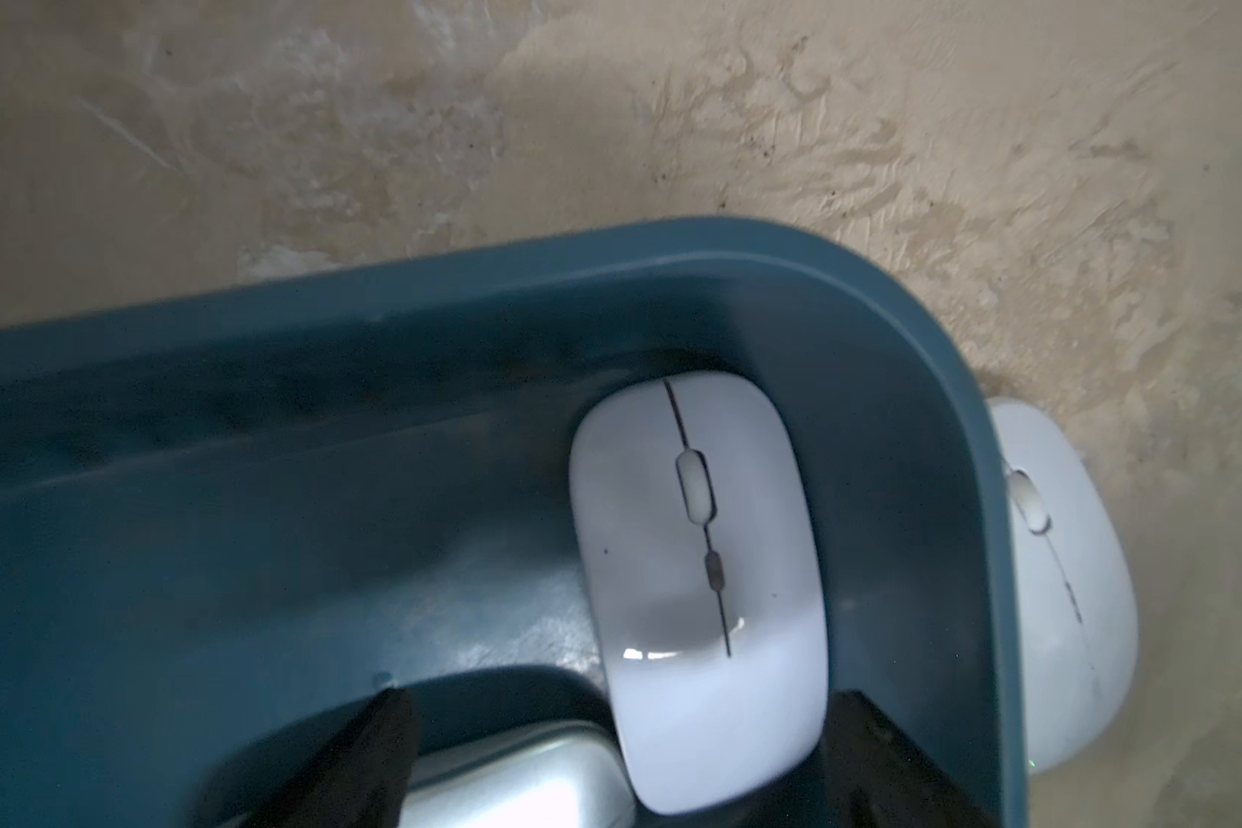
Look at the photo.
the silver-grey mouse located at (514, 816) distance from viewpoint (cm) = 11.7
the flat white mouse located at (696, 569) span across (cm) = 5.3
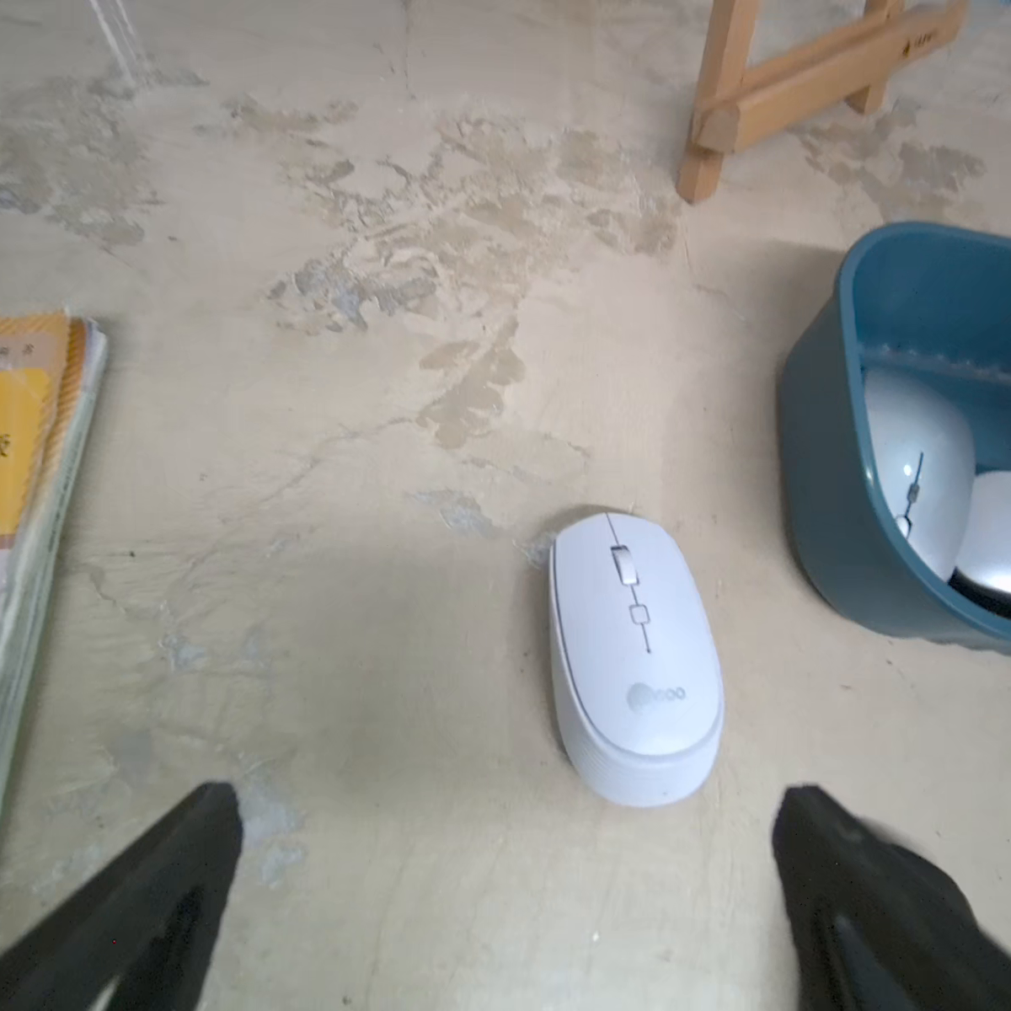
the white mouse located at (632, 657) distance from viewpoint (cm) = 19.0
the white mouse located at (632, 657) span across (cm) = 5.8
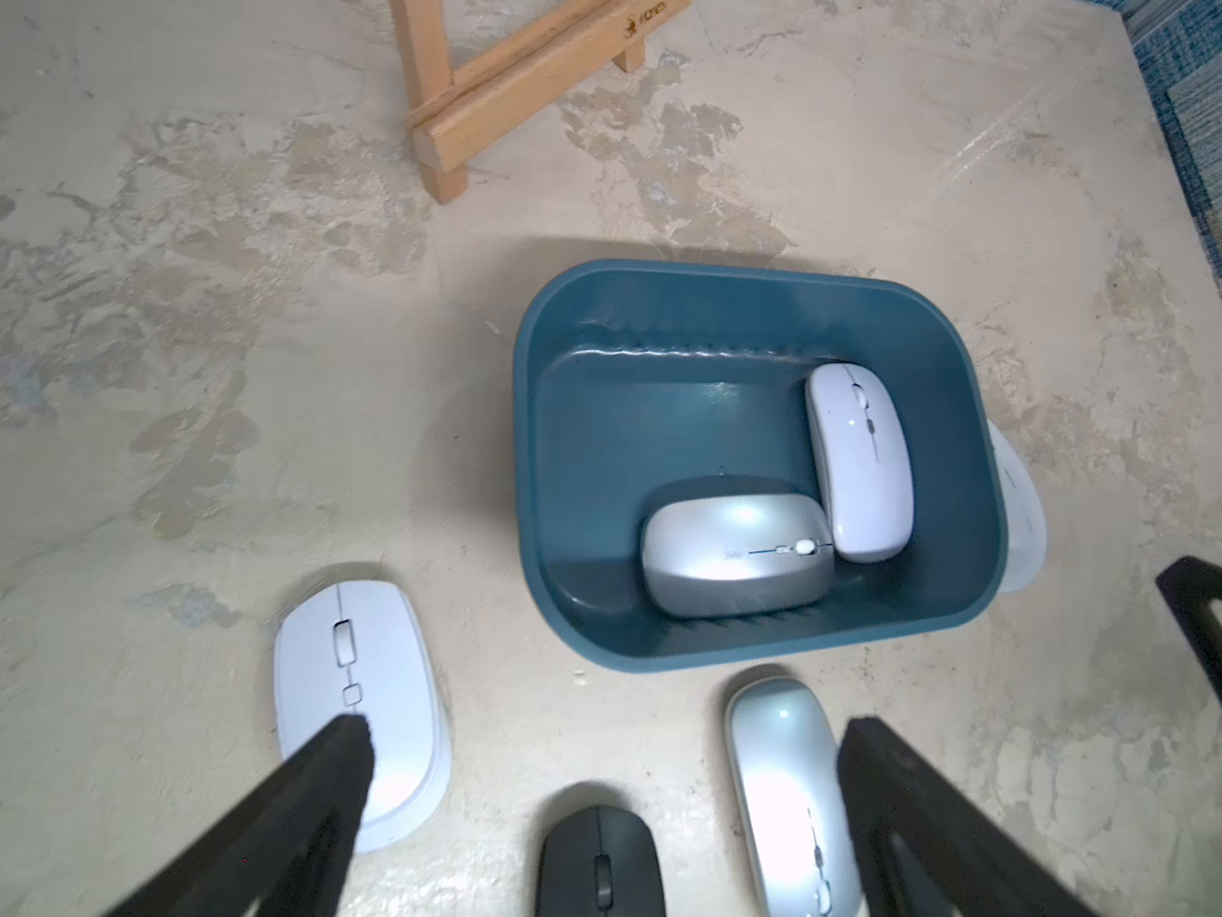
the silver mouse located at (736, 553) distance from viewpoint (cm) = 25.8
